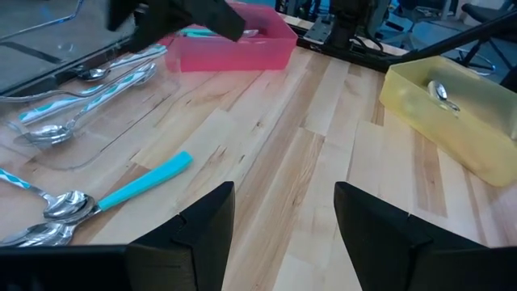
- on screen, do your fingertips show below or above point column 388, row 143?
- below
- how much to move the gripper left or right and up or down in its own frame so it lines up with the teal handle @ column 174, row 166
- left 11.3 cm, then down 7.1 cm
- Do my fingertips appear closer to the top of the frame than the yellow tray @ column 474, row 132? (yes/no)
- no
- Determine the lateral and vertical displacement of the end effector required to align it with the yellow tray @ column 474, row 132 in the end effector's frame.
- right 30.0 cm, then down 5.3 cm
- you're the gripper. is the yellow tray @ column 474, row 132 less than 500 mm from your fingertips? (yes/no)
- yes
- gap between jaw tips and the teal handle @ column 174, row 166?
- 23.0 cm
